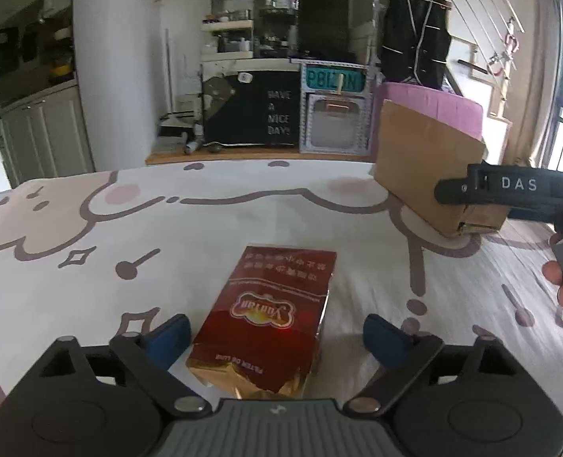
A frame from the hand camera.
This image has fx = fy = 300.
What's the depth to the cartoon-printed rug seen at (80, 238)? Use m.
0.216

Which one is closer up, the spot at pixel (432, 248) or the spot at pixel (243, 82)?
spot at pixel (432, 248)

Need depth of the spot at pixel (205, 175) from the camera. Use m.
0.310

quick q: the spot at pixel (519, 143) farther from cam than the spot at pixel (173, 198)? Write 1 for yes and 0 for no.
1

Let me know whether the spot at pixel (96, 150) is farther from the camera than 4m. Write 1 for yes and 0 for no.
0

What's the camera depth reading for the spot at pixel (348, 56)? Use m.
1.650

